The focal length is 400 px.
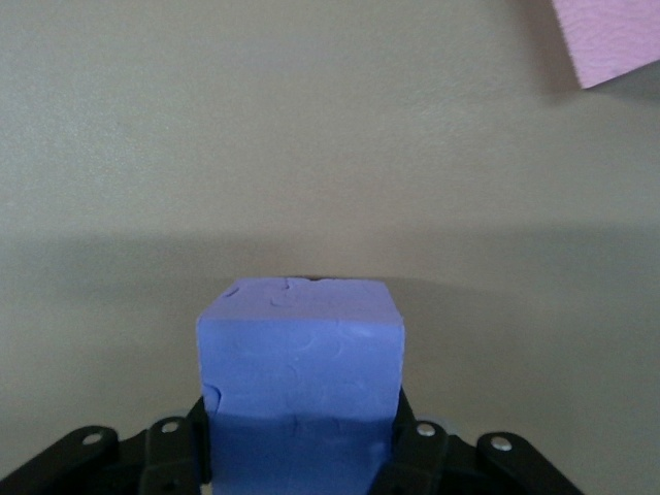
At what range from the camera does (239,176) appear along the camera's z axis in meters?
0.184

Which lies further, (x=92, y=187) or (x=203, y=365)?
(x=92, y=187)

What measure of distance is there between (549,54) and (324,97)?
0.103 meters

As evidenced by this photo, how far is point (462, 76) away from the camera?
17.9 cm

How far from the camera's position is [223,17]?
17.4 centimetres

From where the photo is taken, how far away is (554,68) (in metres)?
0.179

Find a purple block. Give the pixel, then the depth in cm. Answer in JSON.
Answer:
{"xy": [300, 387], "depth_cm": 11.6}

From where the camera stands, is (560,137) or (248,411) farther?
(560,137)

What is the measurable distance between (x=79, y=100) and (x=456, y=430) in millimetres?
237

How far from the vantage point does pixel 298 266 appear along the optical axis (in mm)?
191

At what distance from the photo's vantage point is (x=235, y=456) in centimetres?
12.0

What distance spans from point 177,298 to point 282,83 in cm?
11.2

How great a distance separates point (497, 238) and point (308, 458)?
0.130 meters

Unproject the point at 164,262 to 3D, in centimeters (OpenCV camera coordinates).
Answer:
(-8.0, 0.5, 19.0)

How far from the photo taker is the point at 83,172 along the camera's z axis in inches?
7.21

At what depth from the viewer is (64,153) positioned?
182 millimetres

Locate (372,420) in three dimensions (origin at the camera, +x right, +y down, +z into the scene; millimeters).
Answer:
(12, 50, 118)
